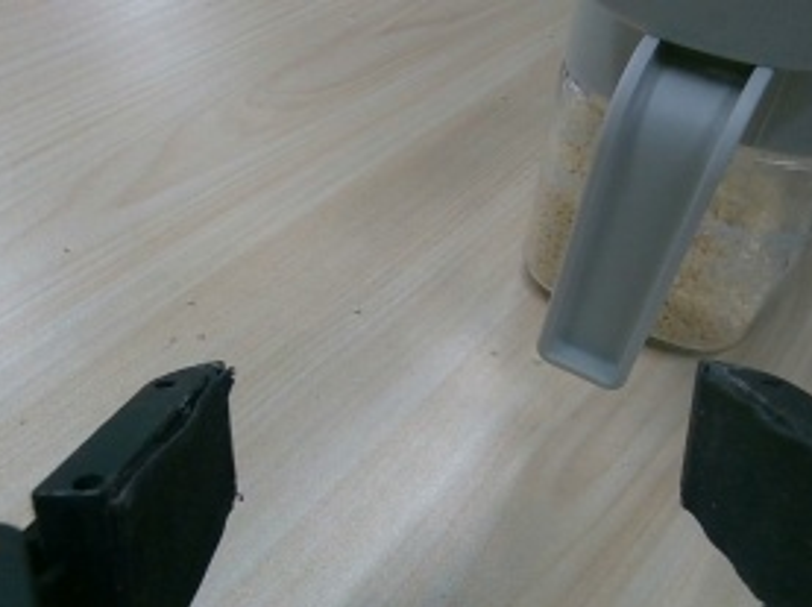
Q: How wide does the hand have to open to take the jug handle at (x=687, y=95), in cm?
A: 2.1 centimetres.
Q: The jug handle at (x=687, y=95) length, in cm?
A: 7.0 centimetres.
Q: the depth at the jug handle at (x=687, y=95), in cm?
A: 11.2 centimetres.
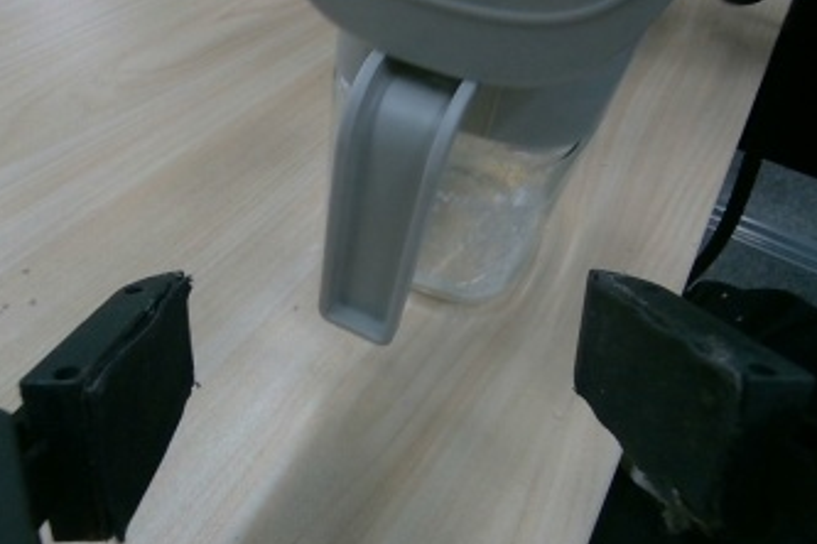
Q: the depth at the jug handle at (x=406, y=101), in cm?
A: 10.8 centimetres.
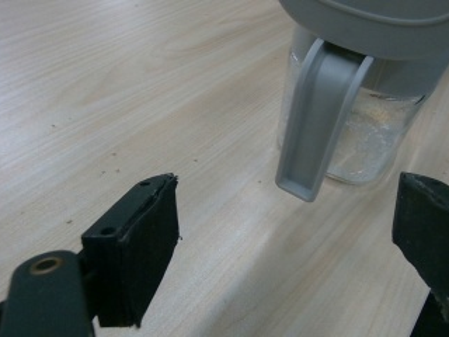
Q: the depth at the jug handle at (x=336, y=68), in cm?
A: 11.4 centimetres.
